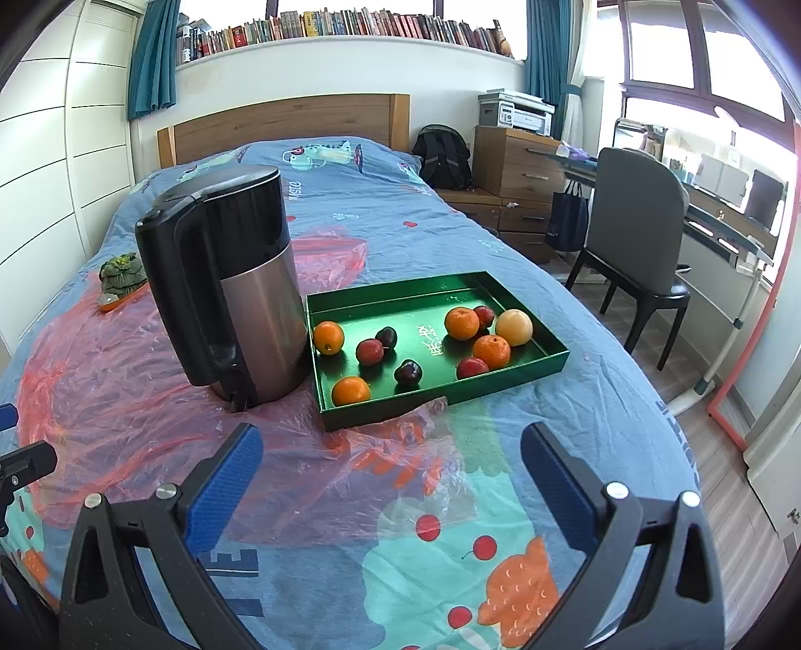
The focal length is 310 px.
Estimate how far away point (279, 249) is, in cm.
26.4
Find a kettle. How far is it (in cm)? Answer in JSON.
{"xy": [213, 240], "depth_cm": 20.7}
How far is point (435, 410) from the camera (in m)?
0.283
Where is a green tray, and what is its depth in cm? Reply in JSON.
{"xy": [415, 308], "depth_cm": 45.9}
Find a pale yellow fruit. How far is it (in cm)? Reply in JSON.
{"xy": [513, 326], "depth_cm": 37.0}
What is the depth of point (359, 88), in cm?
135.7
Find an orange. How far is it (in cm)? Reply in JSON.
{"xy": [463, 321], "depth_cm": 37.8}
